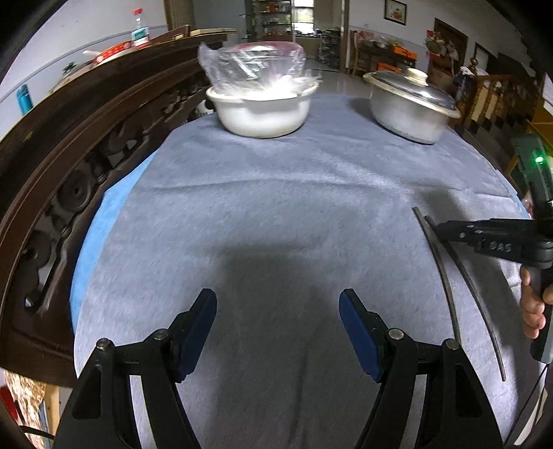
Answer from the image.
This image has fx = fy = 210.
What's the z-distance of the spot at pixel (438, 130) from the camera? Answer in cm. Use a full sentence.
Seen from the camera, the spot at pixel (438, 130) lies at a depth of 28.8 cm.

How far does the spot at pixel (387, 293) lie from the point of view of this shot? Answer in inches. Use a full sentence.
The spot at pixel (387, 293) has a depth from the camera of 6.6 in.

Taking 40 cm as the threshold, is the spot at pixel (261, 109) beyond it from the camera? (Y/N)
N.

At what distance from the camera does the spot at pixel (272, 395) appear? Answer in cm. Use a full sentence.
The distance between the lens and the spot at pixel (272, 395) is 12.5 cm.

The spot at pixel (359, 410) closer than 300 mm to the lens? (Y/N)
Y.

